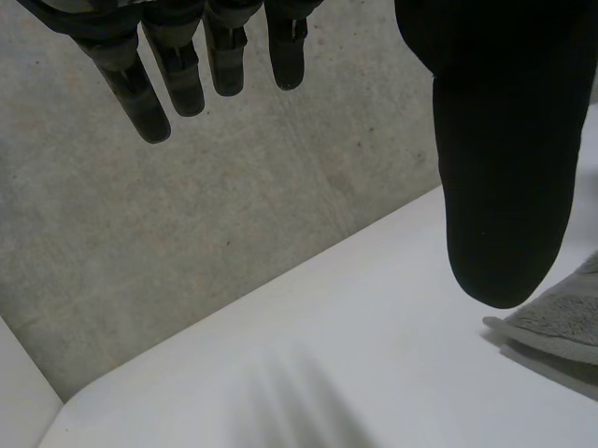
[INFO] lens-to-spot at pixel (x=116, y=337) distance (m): 0.619
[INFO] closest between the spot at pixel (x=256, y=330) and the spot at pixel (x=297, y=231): spot at pixel (x=256, y=330)
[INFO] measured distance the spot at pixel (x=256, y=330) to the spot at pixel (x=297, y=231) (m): 0.233
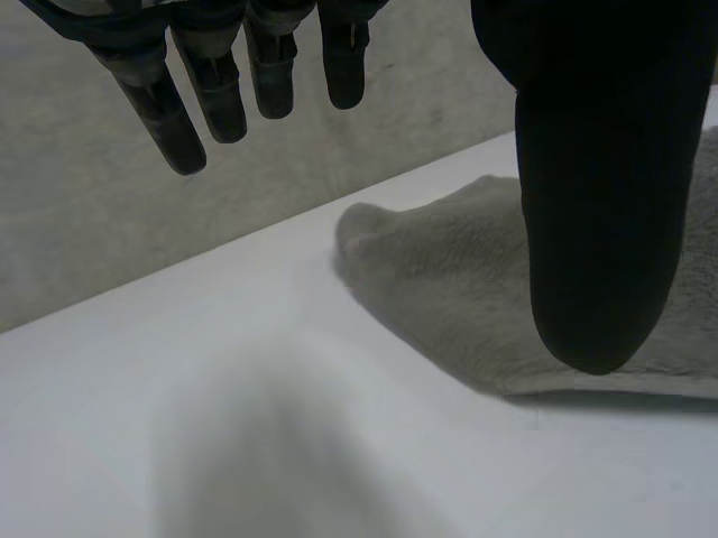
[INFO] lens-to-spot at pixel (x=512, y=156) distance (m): 0.700
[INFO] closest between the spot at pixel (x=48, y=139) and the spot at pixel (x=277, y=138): spot at pixel (x=48, y=139)
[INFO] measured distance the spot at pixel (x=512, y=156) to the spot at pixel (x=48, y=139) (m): 0.635
